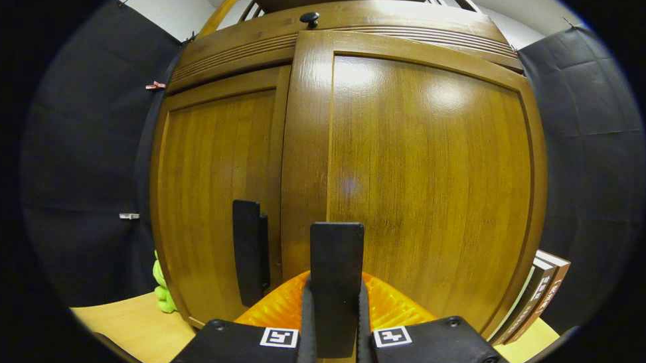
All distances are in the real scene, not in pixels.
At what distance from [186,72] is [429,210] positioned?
431mm

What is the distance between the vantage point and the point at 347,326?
9.8cm

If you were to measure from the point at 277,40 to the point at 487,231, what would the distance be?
0.373m

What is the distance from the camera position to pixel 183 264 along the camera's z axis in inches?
10.54

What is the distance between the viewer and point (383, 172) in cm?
17.2

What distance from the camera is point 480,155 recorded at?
16.1cm

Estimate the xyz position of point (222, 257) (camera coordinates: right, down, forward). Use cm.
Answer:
(-13.7, 11.7, 24.7)

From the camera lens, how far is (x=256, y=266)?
0.639ft

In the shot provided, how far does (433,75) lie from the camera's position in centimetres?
16.6

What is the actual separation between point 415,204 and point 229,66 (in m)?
0.315

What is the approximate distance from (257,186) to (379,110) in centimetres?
15.8

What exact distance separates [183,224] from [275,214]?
16.5 cm

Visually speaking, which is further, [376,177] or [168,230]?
[168,230]

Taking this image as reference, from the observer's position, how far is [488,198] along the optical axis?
159 millimetres

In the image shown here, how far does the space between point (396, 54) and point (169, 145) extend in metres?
0.344

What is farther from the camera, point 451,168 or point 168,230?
point 168,230

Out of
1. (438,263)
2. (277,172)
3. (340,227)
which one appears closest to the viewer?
(340,227)

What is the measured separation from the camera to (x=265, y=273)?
0.213 m

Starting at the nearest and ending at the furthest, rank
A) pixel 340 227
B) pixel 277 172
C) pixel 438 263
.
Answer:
pixel 340 227
pixel 438 263
pixel 277 172

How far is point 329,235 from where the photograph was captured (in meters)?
0.114

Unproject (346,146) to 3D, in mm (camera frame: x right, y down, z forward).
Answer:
(19, -33, 175)

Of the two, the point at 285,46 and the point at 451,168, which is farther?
the point at 285,46

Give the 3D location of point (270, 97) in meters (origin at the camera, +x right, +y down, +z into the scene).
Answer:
(-0.064, -0.114, 0.231)
